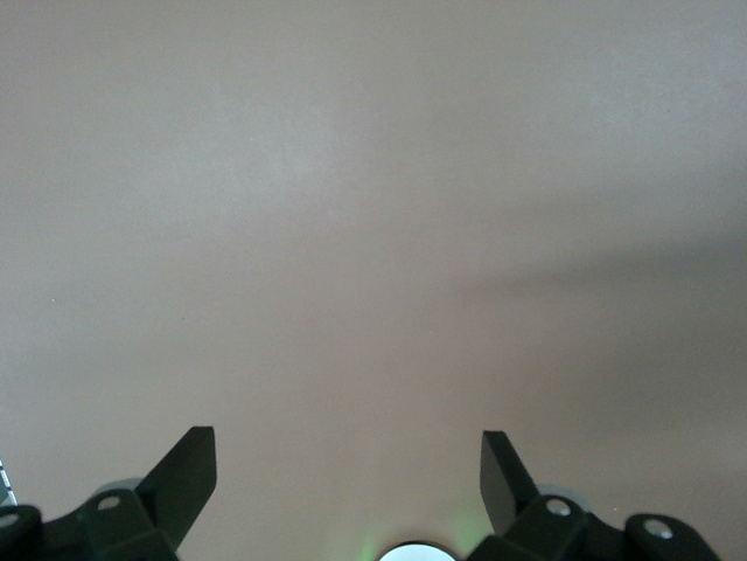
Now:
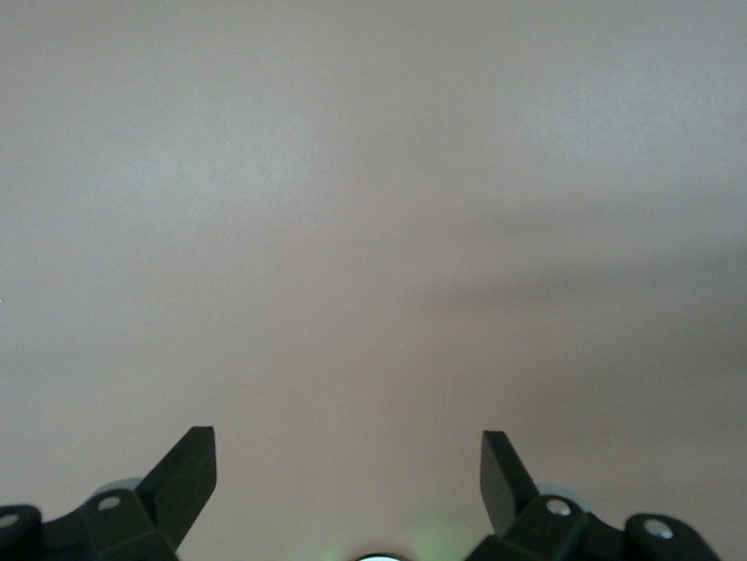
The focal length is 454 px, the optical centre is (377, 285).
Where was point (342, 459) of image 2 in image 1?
[376, 449]
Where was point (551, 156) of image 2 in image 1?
[582, 130]
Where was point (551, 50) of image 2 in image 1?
[578, 18]
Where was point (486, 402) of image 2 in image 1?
[521, 390]
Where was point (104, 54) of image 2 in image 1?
[131, 59]
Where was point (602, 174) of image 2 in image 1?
[639, 147]
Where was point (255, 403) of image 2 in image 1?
[288, 394]
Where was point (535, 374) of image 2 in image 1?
[572, 360]
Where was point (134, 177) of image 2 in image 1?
[164, 176]
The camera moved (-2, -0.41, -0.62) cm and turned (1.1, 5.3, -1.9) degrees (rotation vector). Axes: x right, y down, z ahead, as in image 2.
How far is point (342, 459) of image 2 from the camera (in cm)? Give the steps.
Same point in image 1: (376, 449)
Lens distortion: small
Corrected for the turn = (376, 449) rotated by (-1.1, -5.3, 1.9) degrees = (328, 459)
Parallax in x = 328 - 342 = -14 px
Pixels from centre = 328 - 377 = -49 px
Depth = (focal length * move right - pixels from centre * move ahead) / parallax = (454 * (-2) - (-49) * (-0.62)) / (-14) = (-908 - 30.38) / (-14) = -938.38 / (-14) = 67.0 cm
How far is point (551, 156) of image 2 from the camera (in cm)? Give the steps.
Same point in image 1: (582, 130)
Lens distortion: small
Corrected for the turn = (582, 130) rotated by (-1.1, -5.3, 1.9) degrees = (537, 151)
Parallax in x = 537 - 551 = -14 px
Pixels from centre = 537 - 377 = 160 px
Depth = (focal length * move right - pixels from centre * move ahead) / parallax = (454 * (-2) - 160 * (-0.62)) / (-14) = (-908 - (-99.2)) / (-14) = -808.8 / (-14) = 57.8 cm
